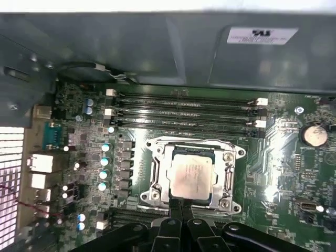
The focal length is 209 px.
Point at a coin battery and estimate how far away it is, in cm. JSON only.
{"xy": [313, 135], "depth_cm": 19.5}
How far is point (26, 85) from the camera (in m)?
0.166
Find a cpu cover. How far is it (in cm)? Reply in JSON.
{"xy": [157, 176], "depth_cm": 21.4}
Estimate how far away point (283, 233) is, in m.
0.202
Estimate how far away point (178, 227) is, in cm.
10.6
